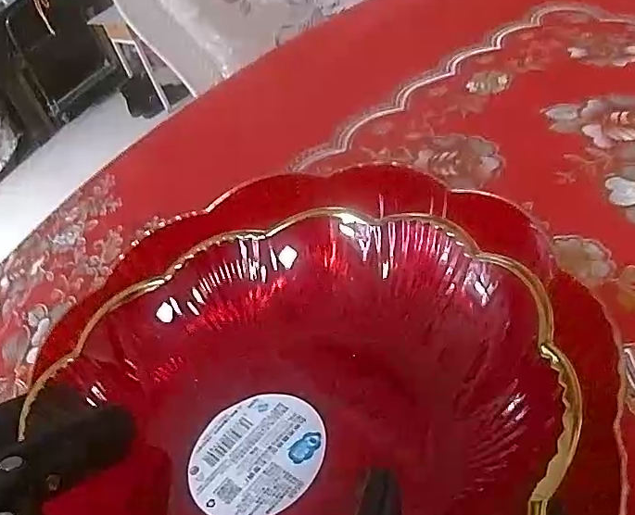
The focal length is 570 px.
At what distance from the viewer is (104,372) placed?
0.184 m

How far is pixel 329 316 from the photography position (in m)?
0.179

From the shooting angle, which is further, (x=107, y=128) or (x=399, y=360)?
(x=107, y=128)

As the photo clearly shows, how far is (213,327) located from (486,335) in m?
0.094

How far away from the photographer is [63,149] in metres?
2.688

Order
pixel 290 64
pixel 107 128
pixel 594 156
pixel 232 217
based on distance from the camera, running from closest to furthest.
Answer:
1. pixel 232 217
2. pixel 594 156
3. pixel 290 64
4. pixel 107 128

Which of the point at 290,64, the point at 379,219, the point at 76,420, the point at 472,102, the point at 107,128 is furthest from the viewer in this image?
the point at 107,128

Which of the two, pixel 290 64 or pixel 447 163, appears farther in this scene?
pixel 290 64

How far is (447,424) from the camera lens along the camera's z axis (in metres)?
0.138

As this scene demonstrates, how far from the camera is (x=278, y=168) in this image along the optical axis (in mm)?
316

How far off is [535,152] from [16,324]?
11.95 inches

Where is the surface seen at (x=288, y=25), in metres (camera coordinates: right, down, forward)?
(-0.054, -0.324, 0.760)

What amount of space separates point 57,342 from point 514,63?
288 millimetres

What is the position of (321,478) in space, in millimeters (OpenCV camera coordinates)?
(-1, 58, 144)

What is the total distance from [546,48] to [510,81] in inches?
1.98

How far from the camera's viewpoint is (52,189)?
7.821 ft

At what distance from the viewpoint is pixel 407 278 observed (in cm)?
16.6

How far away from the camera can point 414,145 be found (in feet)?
0.946

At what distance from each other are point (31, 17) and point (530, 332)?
318.6 cm

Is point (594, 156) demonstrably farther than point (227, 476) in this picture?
Yes

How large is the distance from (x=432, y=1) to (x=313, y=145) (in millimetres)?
212

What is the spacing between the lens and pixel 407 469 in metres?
0.138

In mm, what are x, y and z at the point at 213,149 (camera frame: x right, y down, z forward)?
(-68, -69, 361)
